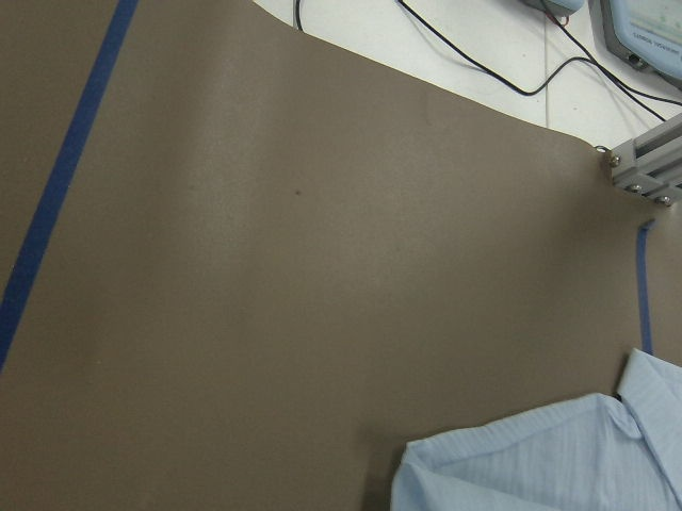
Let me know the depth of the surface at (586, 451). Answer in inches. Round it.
12in

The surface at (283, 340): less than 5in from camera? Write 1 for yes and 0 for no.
0

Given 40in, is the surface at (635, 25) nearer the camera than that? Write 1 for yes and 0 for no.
1

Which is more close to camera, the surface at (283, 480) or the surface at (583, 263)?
The surface at (283, 480)

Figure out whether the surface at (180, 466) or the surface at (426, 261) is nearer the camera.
The surface at (180, 466)

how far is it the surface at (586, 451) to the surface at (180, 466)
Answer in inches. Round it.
10in

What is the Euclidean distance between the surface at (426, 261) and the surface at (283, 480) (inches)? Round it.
6in

